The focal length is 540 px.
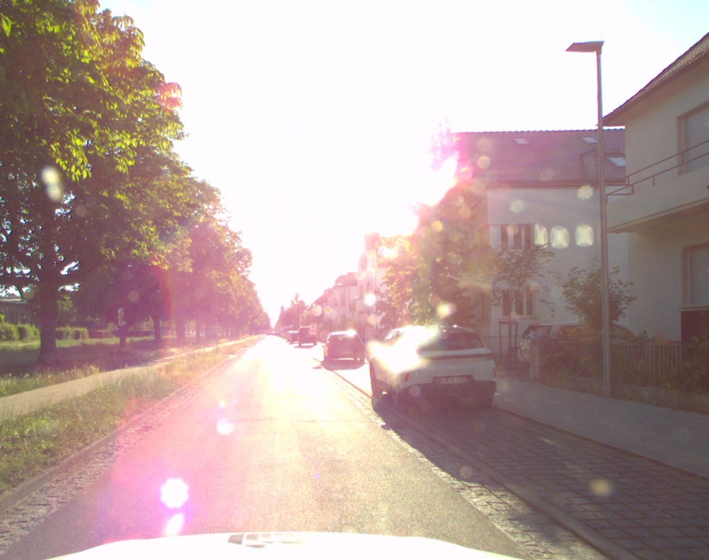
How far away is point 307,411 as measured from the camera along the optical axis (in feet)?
34.2

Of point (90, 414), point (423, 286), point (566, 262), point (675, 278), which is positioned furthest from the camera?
point (566, 262)

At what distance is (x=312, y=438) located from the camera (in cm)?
771

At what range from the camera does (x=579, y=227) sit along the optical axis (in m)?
25.8

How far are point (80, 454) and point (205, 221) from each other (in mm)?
32289

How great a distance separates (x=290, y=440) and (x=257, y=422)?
72.3 inches

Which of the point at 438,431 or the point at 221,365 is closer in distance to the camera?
the point at 438,431

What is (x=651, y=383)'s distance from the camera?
10.9 metres

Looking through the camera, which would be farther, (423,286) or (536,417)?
(423,286)

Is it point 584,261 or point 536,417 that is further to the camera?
point 584,261

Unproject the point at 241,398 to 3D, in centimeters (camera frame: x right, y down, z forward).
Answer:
(-275, 277, 1235)

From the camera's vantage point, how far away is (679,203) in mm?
13134

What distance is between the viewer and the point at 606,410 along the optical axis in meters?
10.0

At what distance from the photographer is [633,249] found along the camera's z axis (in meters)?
16.0

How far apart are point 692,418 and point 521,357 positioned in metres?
9.41

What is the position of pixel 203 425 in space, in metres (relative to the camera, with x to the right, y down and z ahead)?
(-2.65, 2.49, 8.89)

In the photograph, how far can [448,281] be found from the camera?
24675mm

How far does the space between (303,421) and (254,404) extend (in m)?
2.41

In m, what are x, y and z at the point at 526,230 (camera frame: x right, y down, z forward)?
(7.34, -2.08, 26.07)

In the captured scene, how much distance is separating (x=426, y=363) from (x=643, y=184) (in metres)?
8.97

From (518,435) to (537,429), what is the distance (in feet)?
1.86

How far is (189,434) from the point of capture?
26.2 ft

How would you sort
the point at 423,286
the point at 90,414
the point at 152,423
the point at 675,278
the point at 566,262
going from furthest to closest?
1. the point at 566,262
2. the point at 423,286
3. the point at 675,278
4. the point at 152,423
5. the point at 90,414
